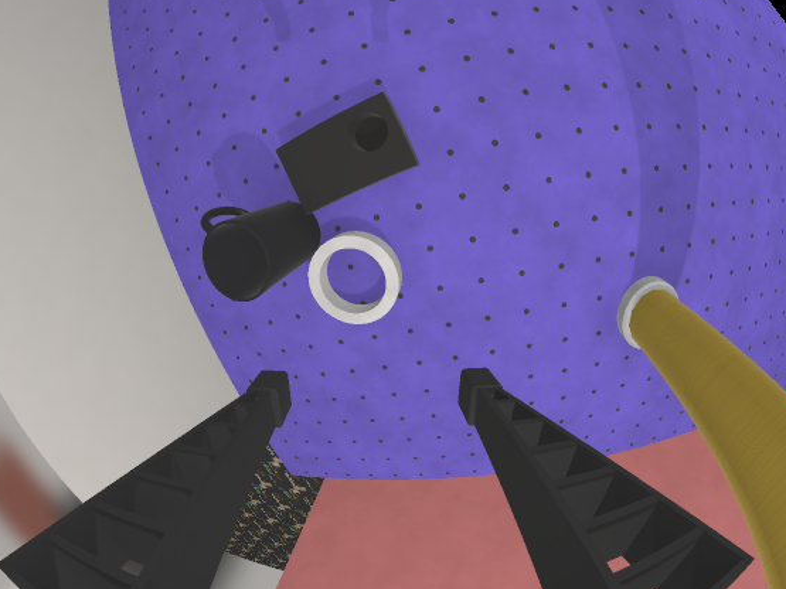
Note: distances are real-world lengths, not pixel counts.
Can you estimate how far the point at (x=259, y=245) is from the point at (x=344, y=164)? 5.7 in
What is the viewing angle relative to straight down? 25 deg
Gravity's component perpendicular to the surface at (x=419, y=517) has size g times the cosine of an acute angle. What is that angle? 90 deg
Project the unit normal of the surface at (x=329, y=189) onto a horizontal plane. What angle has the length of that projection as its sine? 0 deg
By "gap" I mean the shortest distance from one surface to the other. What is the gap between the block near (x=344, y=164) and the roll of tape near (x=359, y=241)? 1.4 in
